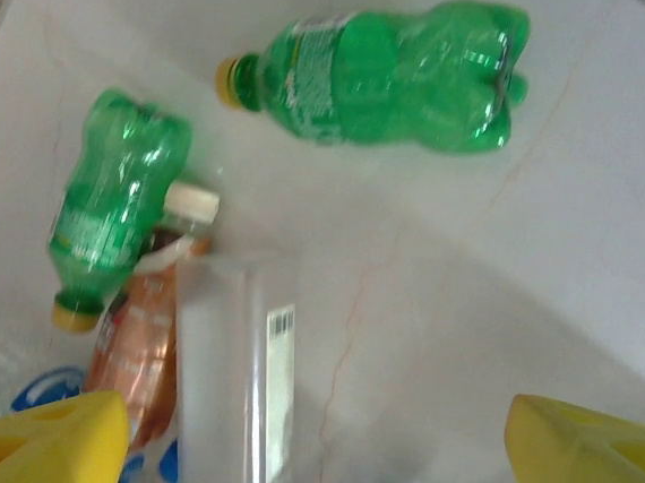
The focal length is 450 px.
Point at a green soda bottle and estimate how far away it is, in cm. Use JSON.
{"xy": [428, 78], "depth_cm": 17.5}
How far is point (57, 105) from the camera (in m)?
0.346
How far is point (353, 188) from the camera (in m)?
0.254
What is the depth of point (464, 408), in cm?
23.6
